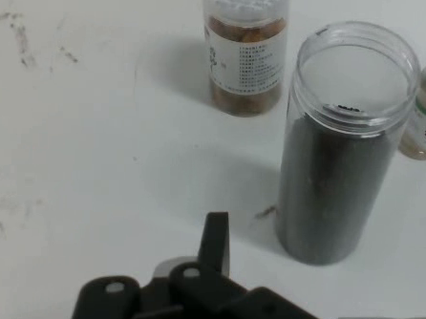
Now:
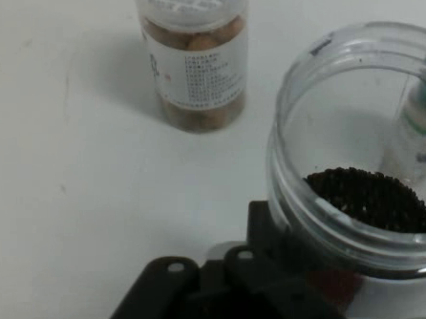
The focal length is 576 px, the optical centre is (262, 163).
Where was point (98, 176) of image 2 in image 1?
[163, 148]
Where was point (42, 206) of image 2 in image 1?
[118, 171]
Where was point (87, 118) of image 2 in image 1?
[152, 104]
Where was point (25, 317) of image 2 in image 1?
[108, 255]
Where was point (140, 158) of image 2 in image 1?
[196, 135]
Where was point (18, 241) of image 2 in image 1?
[100, 197]
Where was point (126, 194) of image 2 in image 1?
[185, 163]
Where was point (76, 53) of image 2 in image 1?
[142, 53]
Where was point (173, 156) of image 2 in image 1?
[223, 134]
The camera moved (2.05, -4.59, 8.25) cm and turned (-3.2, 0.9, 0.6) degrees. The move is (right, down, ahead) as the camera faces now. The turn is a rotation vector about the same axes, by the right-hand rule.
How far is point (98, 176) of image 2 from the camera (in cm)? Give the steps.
In image 1: (163, 148)
Lens distortion: small
Without the rotation = (163, 148) rotated by (3.2, -0.9, -0.6) degrees = (153, 117)
Parallax in y = 117 - 176 = -59 px
Pixels from centre = 117 - 163 = -46 px
Depth = (focal length × move down - pixels from centre × move ahead) / parallax = (576 × (-4.59) - (-46) × 8.25) / (-59) = (-2643.84 - (-379.5)) / (-59) = -2264.34 / (-59) = 38.4 cm
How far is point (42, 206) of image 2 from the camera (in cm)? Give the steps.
In image 1: (118, 171)
Lens distortion: small
Without the rotation = (118, 171) rotated by (3.2, -0.9, -0.6) degrees = (108, 140)
Parallax in x = 108 - 42 = 66 px
Pixels from centre = 108 - 262 = -154 px
Depth = (focal length × move right - pixels from centre × move ahead) / parallax = (576 × 2.05 - (-154) × 8.25) / 66 = (1180.8 - (-1270.5)) / 66 = 2451.3 / 66 = 37.1 cm
